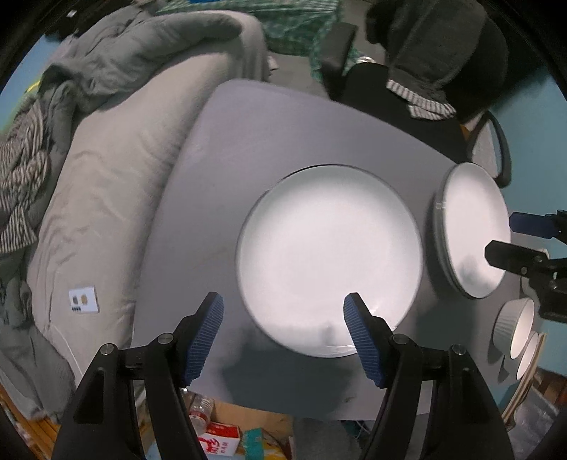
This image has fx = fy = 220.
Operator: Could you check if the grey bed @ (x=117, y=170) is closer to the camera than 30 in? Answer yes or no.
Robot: yes
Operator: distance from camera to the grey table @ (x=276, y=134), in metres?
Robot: 0.217 m
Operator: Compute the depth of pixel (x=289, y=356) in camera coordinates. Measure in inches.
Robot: 8.0 in
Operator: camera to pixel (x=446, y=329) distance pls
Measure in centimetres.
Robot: 21.6 cm
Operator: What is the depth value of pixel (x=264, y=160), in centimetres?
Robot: 21.4 cm
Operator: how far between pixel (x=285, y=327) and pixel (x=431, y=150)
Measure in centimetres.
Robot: 28.7 cm
